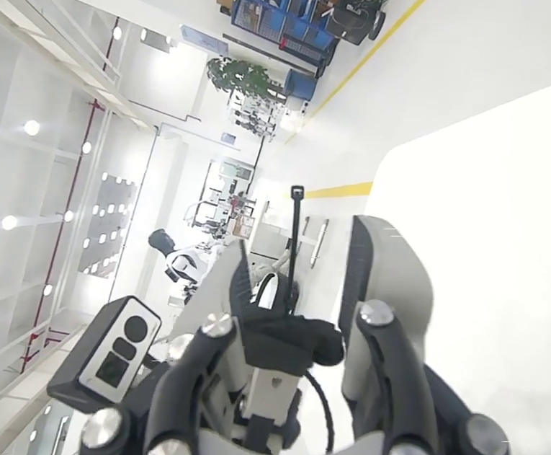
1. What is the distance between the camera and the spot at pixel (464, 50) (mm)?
Approx. 1679 mm
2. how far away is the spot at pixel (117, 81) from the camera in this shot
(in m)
Approx. 6.792 m
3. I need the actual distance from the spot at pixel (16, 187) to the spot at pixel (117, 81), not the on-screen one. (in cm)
Approx. 285.9 cm
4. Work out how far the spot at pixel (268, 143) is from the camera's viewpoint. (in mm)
Approx. 6689 mm
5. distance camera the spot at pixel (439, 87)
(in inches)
Approx. 70.9 in
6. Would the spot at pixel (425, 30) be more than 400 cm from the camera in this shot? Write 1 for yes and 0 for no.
0
